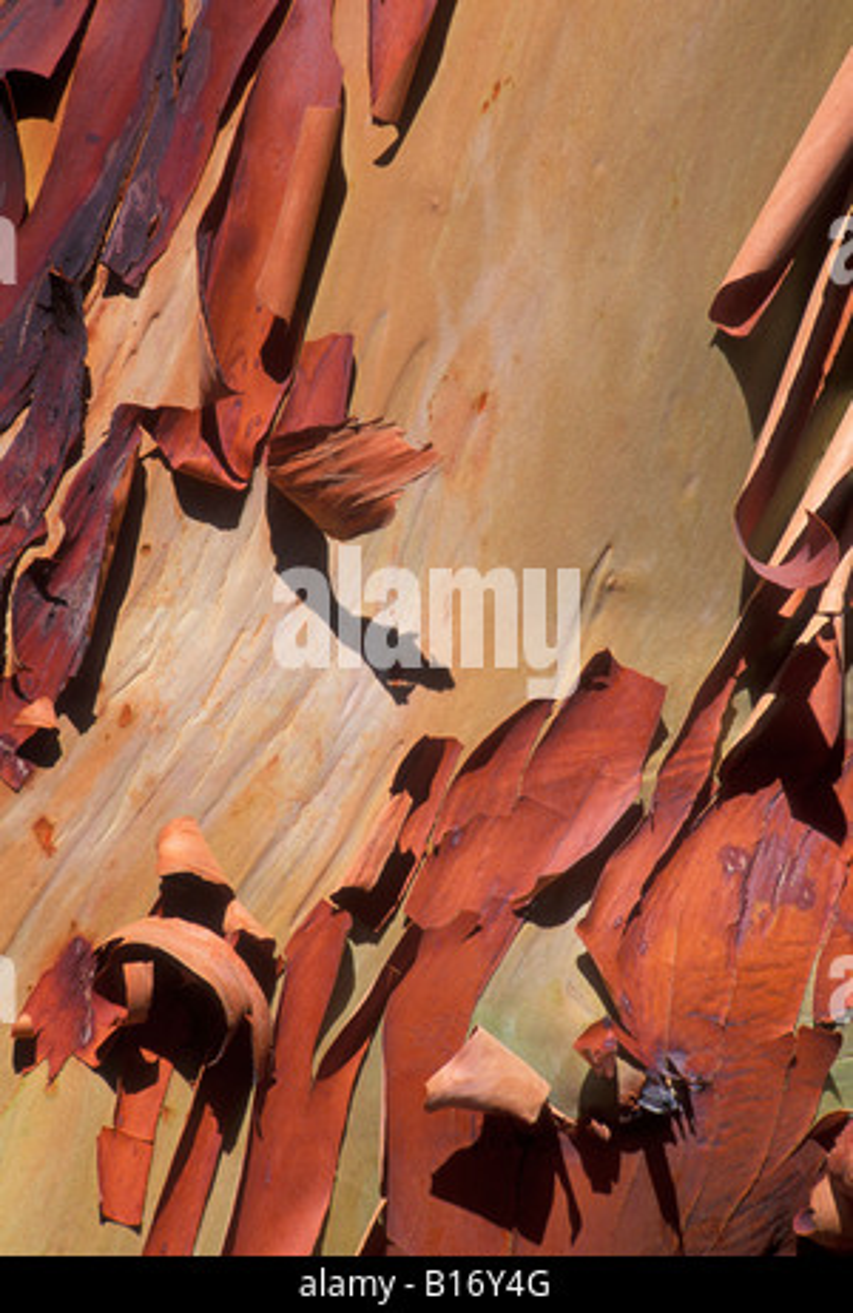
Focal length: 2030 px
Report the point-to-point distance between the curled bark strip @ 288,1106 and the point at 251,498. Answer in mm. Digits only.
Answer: 151
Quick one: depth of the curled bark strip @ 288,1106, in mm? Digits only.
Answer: 485
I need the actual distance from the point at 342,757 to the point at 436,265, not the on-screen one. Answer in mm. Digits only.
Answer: 124
